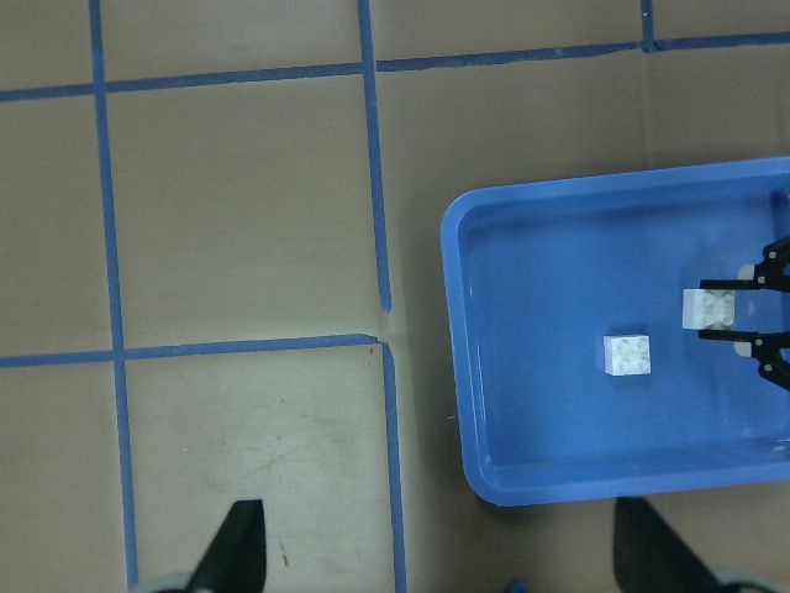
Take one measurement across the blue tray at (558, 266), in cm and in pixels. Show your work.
Actual span ~ 26.5 cm
Edge pixels: (613, 175), (644, 493)
Span in the image = sqrt((644 - 613)**2 + (493 - 175)**2) = 320 px
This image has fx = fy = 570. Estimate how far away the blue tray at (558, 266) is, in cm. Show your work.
Depth = focal length * actual span / span in the image = 570 * 26.5 / 320 = 47.2 cm
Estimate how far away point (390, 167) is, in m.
0.510
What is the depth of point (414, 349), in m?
0.511
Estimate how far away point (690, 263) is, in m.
0.503
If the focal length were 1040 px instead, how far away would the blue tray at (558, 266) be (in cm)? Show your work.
Depth = focal length * actual span / span in the image = 1040 * 26.5 / 320 = 86.1 cm
